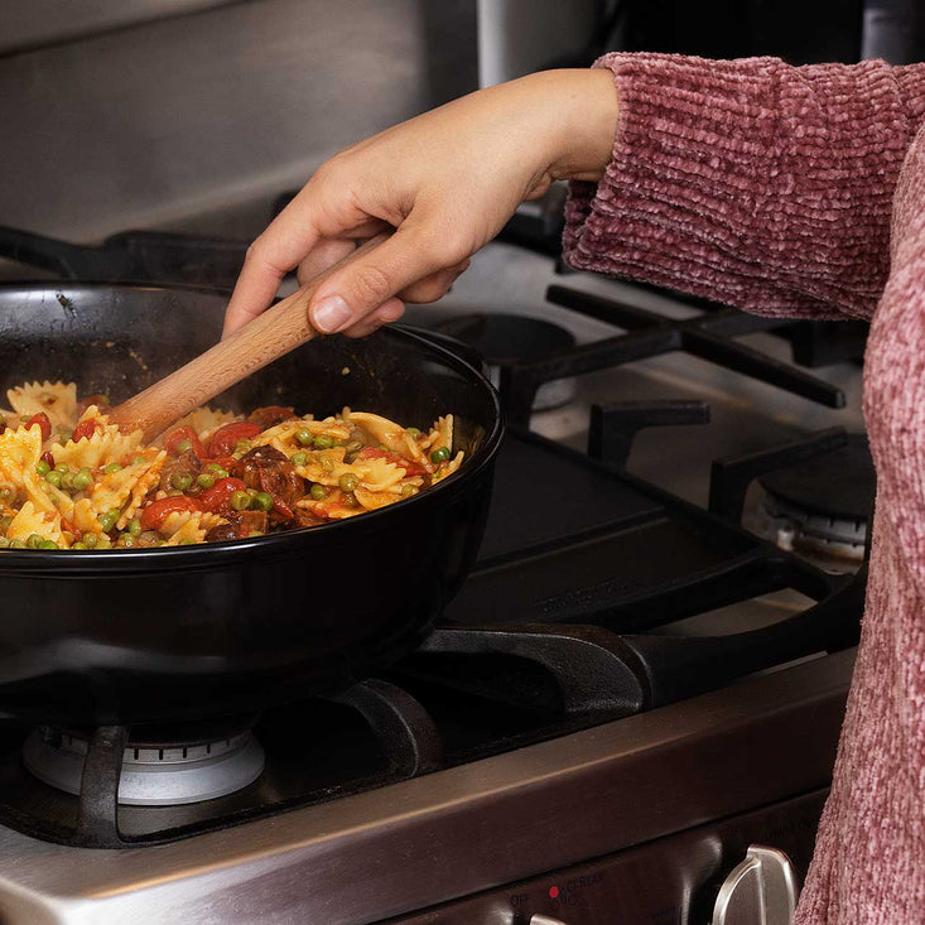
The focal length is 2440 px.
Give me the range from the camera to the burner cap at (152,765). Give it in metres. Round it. 0.86 m
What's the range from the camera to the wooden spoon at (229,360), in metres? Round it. 0.94 m
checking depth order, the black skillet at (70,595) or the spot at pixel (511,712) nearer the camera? The black skillet at (70,595)
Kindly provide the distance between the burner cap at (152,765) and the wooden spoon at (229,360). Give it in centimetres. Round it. 17 cm
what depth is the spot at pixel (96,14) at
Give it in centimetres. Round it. 122 cm
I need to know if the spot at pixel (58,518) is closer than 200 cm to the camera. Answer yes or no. Yes
